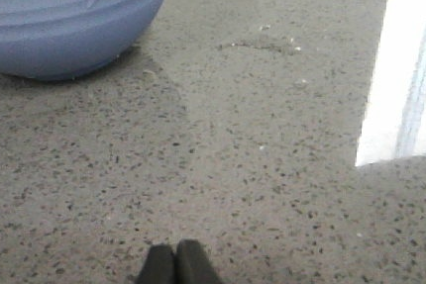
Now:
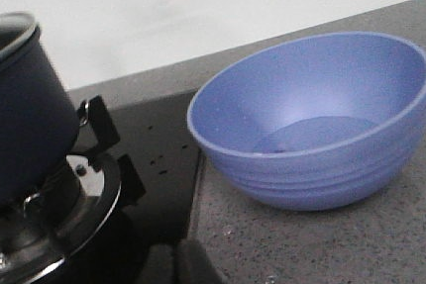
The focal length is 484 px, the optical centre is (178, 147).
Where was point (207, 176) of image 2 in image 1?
out of view
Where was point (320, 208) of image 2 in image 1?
[47, 64]
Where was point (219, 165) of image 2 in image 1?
out of view
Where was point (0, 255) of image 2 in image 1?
out of view
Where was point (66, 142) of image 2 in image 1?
out of view
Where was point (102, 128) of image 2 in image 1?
out of view
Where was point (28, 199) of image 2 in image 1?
out of view
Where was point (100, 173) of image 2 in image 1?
out of view
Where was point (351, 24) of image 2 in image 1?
out of view
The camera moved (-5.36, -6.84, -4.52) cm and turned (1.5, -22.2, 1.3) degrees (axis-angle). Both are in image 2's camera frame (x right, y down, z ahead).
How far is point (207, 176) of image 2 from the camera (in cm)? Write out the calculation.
Match in image 1: out of view, so can't triangulate
Estimated depth ≈ 38.8 cm
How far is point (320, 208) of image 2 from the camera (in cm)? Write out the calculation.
Match in image 1: (47, 64)
Lens distortion: small
Corrected for the turn = (47, 64) rotated by (-1.5, 22.2, -1.3) degrees = (236, 80)
Disparity in y = 80 − 208 = -128 px
Pixels from centre = 80 − 147 = -67 px
Depth = (focal length × move down − pixels from centre × move ahead) ÷ disparity = (484 × (-6.84) − (-67) × (-4.52)) ÷ (-128) = (-3310.56 − 302.84) ÷ (-128) = -3613.4 ÷ (-128) = 28.2 cm
